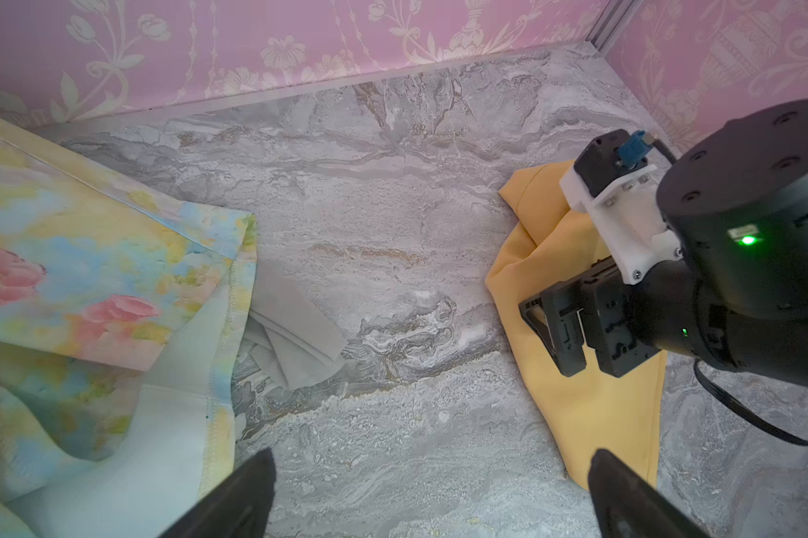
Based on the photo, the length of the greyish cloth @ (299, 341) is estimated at 0.092 m.
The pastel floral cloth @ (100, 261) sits 0.210 m from the camera.
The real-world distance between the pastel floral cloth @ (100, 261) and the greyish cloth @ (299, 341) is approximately 0.136 m.
